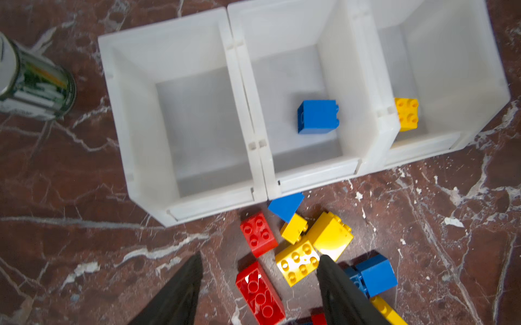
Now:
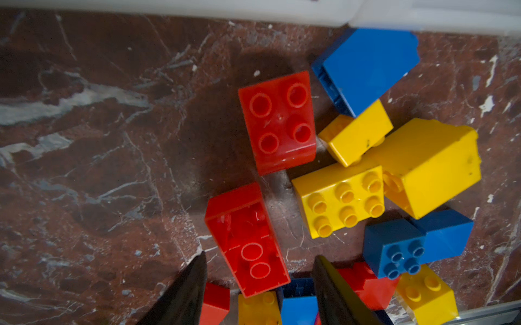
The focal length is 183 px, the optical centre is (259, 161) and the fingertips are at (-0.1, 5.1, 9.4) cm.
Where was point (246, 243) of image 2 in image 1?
[256, 294]
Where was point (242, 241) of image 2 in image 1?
[254, 293]
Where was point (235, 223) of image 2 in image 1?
[249, 283]
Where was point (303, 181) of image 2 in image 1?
[278, 256]
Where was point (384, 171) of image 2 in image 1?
[310, 242]
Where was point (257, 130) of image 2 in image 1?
[248, 239]
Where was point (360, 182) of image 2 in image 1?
[302, 250]
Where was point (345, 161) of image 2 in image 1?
[292, 242]
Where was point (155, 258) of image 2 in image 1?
[214, 318]
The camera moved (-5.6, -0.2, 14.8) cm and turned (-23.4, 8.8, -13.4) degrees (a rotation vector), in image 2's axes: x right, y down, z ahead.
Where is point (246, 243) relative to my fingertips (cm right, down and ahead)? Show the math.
Same point in image 1: (256, 294)
Lens distortion: small, but non-square pixels can throw off triangulation
Estimated depth: about 10.4 cm
Right of the camera: about -0.7 cm
Down from the camera: about 4.4 cm
Offset = (right, down, depth) - fingertips = (-0.7, 4.4, 10.4) - (-0.1, 5.1, 9.4) = (-0.6, -0.7, 1.0) cm
Between the fingers? maybe
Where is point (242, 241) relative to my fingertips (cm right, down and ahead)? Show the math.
Same point in image 1: (254, 293)
Lens distortion: small, but non-square pixels can throw off triangulation
Estimated depth: about 10.4 cm
Right of the camera: about -1.0 cm
Down from the camera: about 4.2 cm
Offset = (right, down, depth) - fingertips = (-1.0, 4.2, 10.4) - (-0.1, 5.1, 9.4) = (-0.9, -0.9, 1.0) cm
Between the fingers? maybe
